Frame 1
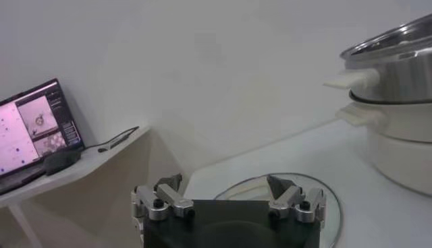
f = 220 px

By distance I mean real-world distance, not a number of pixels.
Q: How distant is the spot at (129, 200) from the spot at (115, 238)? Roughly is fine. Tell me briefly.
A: About 19 centimetres, straight-line.
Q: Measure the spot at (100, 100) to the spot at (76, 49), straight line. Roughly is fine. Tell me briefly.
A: They're about 18 centimetres apart.
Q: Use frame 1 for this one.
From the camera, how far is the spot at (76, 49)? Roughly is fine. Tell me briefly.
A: Approximately 72 centimetres.
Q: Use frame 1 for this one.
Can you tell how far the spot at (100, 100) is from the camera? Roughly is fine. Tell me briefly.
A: I'd estimate 75 centimetres.
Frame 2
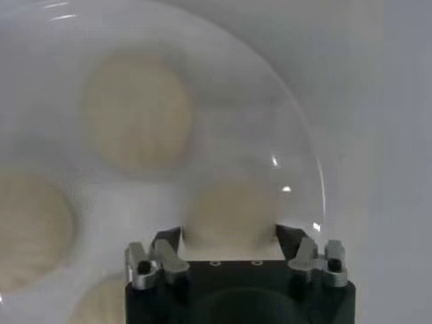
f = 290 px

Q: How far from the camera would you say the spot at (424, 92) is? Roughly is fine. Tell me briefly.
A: It's roughly 29 centimetres from the lens.
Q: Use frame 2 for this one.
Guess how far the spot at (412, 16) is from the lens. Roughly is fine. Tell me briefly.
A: About 29 centimetres.
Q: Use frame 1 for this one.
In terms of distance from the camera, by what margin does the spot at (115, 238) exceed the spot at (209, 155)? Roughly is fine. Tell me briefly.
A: Something like 12 centimetres.
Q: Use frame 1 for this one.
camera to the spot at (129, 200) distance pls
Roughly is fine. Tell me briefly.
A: I'd estimate 83 centimetres.
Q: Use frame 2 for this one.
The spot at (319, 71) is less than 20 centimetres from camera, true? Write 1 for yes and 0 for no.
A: 0
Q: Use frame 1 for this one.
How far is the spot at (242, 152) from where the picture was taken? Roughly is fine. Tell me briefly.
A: Looks like 73 centimetres.
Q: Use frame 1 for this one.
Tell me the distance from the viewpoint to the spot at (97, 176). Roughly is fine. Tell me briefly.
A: The depth is 82 centimetres.
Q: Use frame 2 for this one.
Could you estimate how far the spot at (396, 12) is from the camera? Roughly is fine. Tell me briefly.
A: It's roughly 28 centimetres from the lens.
